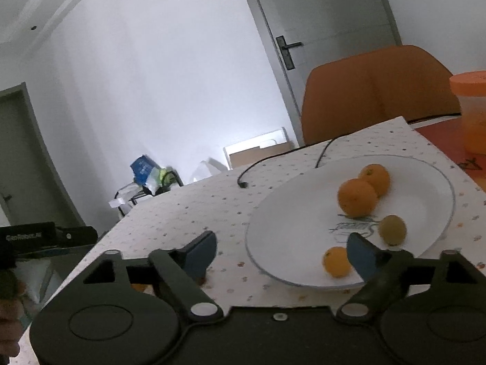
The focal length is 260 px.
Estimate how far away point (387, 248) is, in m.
0.206
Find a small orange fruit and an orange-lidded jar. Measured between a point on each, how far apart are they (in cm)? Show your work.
Small orange fruit: at (358, 200), depth ≈ 24.4 cm
Orange-lidded jar: at (482, 93), depth ≈ 23.6 cm
Difference across the image ≈ 21.7 cm
Depth difference = 24.4 − 23.6 = 0.8 cm
Distance = √(difference across the image² + depth difference²) = √(21.7² + 0.8²) = 21.7 cm
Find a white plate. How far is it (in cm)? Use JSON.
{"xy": [300, 220], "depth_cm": 28.4}
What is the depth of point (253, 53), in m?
1.545
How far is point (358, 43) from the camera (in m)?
1.432
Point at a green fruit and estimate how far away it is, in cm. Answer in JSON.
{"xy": [392, 228], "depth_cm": 20.1}
